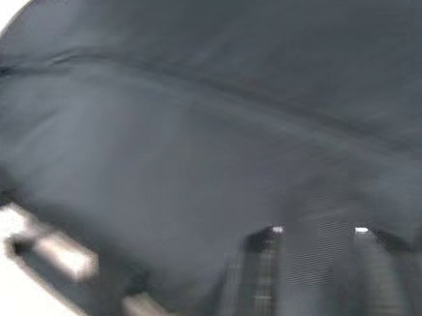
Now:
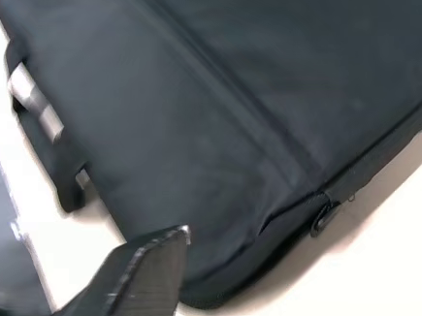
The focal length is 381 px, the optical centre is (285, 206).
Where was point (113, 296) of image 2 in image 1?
on the gripper
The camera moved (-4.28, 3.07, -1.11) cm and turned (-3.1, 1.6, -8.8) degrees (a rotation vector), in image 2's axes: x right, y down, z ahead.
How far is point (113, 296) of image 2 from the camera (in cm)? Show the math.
Match in image 1: it moves with the camera, so can't triangulate
Depth by eye ≈ 6.3 cm
